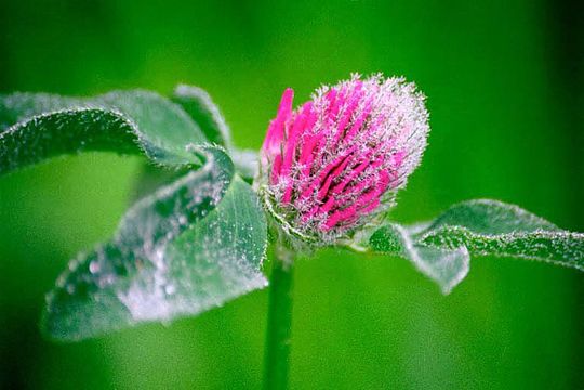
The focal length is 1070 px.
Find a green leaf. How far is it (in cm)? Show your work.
Pixel: (167, 257)
Opposite edges: (45, 330), (257, 200)
Span in the image = √((257 − 45)² + (330 − 200)²) = 249 px
Physical span ≈ 2.9 cm
Depth = focal length × physical span ÷ span in the image = 1070 × 2.9 ÷ 249 = 12.5 cm
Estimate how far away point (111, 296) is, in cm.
12.0
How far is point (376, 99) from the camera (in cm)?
16.6
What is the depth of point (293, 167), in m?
0.163
